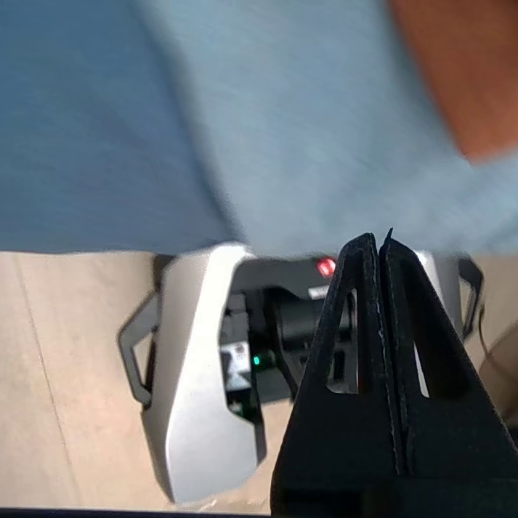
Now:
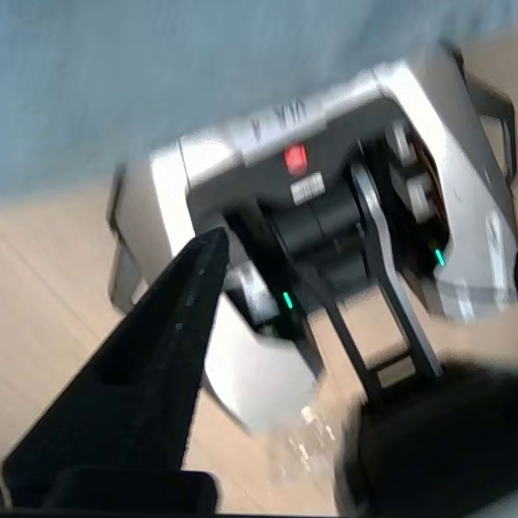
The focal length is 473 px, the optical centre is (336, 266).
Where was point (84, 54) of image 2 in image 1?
[387, 204]
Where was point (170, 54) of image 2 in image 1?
[414, 214]
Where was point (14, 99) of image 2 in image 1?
[342, 212]
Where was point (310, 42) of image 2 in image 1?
[468, 227]
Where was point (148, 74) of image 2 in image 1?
[398, 219]
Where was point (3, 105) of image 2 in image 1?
[336, 213]
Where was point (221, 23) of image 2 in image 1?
[444, 209]
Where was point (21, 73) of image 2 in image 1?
[358, 204]
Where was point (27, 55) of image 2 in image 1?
[368, 198]
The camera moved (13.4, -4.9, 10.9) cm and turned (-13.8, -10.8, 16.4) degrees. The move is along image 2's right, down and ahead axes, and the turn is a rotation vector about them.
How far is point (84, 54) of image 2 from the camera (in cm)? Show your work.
Same point in image 1: (387, 204)
Lens distortion: small
Without the rotation = (387, 204) rotated by (13.8, 10.8, -16.4) degrees = (447, 51)
Parallax in x = 447 - 84 = 363 px
Pixels from centre = 447 - 336 = 111 px
Depth = (focal length * move right - pixels from centre * move ahead) / parallax = (473 * 13.4 - 111 * 10.9) / 363 = (6338.2 - 1209.9) / 363 = 5128.3 / 363 = 14.1 cm
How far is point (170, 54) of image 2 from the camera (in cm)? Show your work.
Same point in image 1: (414, 214)
Lens distortion: small
Without the rotation = (414, 214) rotated by (13.8, 10.8, -16.4) degrees = (479, 52)
Parallax in x = 479 - 170 = 309 px
Pixels from centre = 479 - 336 = 143 px
Depth = (focal length * move right - pixels from centre * move ahead) / parallax = (473 * 13.4 - 143 * 10.9) / 309 = (6338.2 - 1558.7) / 309 = 4779.5 / 309 = 15.5 cm
